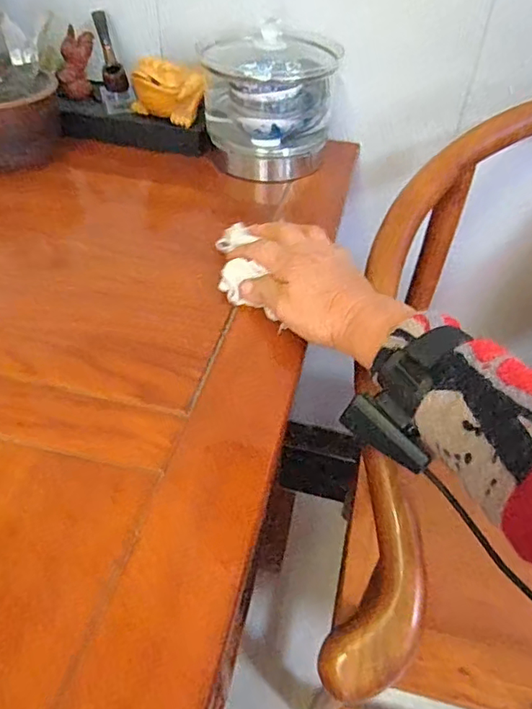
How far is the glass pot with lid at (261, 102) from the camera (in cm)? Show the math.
Endpoints: (270, 20), (270, 183)
True span: about 19.4 cm
Apparent span = 183 - 20 = 163 px
Focal length: about 530 px
Depth = focal length * true span / apparent span = 530 * 19.4 / 163 = 63.1 cm
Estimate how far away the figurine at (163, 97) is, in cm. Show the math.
Endpoints: (130, 76), (203, 99)
True span: about 9.1 cm
Apparent span = sqrt((203 - 130)^2 + (99 - 76)^2) = 77 px
Depth = focal length * true span / apparent span = 530 * 9.1 / 77 = 62.6 cm
